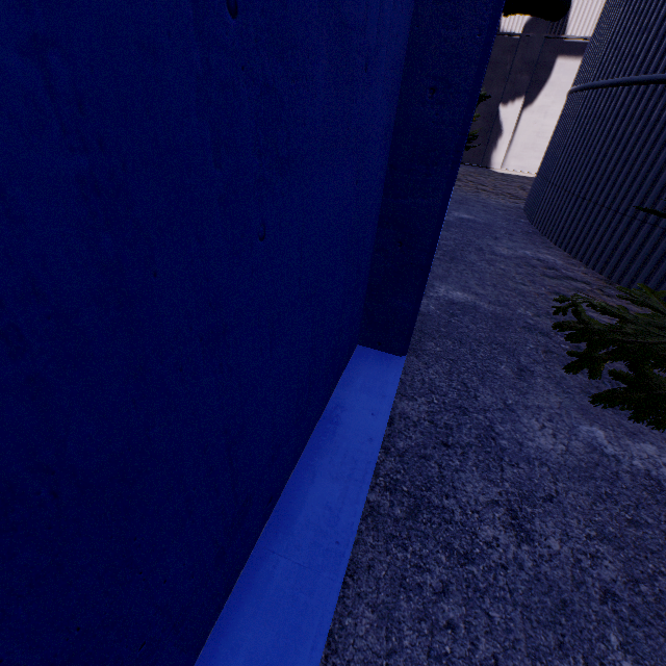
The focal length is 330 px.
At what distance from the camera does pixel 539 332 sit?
4043mm

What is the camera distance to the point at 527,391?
123 inches

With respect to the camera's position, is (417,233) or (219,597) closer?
(219,597)

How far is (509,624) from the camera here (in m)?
1.67

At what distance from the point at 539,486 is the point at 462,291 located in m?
2.99

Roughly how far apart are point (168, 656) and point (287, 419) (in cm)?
96

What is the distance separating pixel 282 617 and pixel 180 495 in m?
1.10

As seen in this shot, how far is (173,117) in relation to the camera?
60 cm

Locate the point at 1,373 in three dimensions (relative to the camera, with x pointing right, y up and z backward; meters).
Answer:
(-0.45, -0.05, -0.45)

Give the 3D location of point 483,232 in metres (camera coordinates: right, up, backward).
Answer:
(3.32, 2.21, -7.34)

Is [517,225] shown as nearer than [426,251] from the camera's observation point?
No

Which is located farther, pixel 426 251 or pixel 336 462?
pixel 426 251

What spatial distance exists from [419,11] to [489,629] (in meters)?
3.42

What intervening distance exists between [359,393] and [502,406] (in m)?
1.28

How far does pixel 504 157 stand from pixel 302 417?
1901 centimetres

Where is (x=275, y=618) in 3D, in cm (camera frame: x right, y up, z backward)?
(-27, -135, -158)

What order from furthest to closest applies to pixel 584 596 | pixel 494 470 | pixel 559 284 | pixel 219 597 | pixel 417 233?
pixel 559 284 → pixel 417 233 → pixel 494 470 → pixel 584 596 → pixel 219 597

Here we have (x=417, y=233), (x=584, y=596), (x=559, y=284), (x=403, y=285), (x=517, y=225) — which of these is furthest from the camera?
(x=517, y=225)

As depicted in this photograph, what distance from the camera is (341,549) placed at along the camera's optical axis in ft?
6.05

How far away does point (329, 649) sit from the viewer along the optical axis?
5.05 ft

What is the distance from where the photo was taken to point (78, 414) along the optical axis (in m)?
0.58

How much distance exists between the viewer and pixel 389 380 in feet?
9.93

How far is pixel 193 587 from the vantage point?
1205mm
